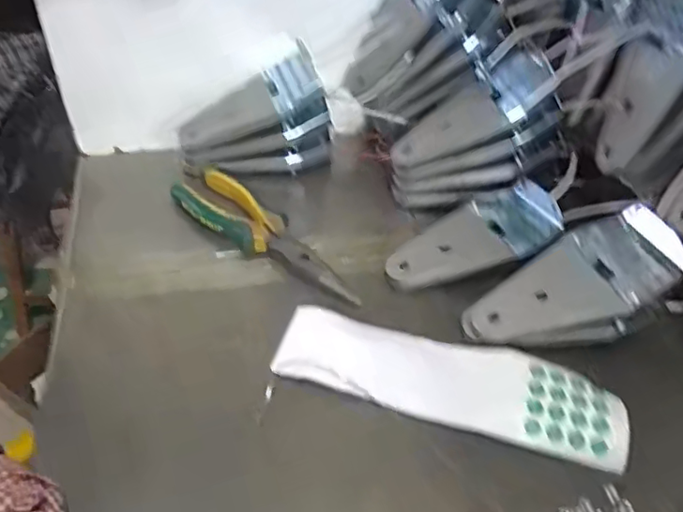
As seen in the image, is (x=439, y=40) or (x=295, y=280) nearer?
(x=295, y=280)

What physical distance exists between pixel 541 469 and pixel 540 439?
0.059 feet

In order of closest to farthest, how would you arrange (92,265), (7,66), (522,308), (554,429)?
(554,429)
(522,308)
(92,265)
(7,66)

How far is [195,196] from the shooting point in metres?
0.510

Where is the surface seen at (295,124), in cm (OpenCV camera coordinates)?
(-4.1, -11.6, 52.9)

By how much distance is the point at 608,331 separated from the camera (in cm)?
42.4

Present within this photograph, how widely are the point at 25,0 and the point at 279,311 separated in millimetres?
691

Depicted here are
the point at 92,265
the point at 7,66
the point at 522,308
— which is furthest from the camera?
the point at 7,66

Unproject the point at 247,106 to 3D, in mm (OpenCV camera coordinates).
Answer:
(-84, -134, 536)

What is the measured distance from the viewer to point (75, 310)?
43.3cm

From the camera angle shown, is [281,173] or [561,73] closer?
[561,73]

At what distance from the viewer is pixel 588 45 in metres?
0.464

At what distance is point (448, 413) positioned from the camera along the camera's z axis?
0.381m

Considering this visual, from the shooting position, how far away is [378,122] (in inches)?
22.08

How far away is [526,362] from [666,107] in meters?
0.198

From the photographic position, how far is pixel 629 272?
1.384ft

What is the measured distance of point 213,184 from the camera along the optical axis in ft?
1.708

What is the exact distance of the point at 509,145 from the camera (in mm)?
499

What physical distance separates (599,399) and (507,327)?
71 mm

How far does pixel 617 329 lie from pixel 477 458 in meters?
0.140

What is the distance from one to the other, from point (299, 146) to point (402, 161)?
3.67 inches

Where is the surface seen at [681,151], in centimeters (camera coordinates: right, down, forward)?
(24.1, -7.4, 44.0)

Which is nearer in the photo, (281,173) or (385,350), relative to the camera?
(385,350)
